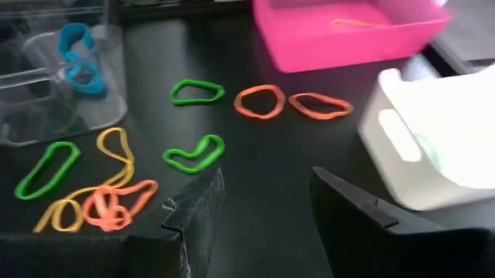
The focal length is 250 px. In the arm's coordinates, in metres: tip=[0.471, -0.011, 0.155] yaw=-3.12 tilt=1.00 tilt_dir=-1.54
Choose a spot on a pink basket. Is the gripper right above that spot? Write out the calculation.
Pink basket: at (346, 38)
Going straight down, the gripper lands at: (258, 257)
Offset right in the picture ~ 0.121 m
Offset up in the picture ~ 0.256 m
Picture right, in the arm's axes = (cos(yaw), sin(yaw)) = (cos(-3.12), sin(-3.12)) = (-1.000, -0.022)
Picture up, in the arm's axes = (-sin(yaw), cos(yaw)) = (0.022, -1.000)
Move = offset right * picture right + offset up * picture up = 0.121 * (-1.000, -0.022) + 0.256 * (0.022, -1.000) = (-0.115, -0.259) m
New position = tip + move = (0.471, -0.011) + (-0.115, -0.259) = (0.356, -0.270) m
Length of the move = sqrt((-0.115)**2 + (-0.259)**2) = 0.283 m
Lined up (within 0.02 m)? 0.283 >= 0.02, so no
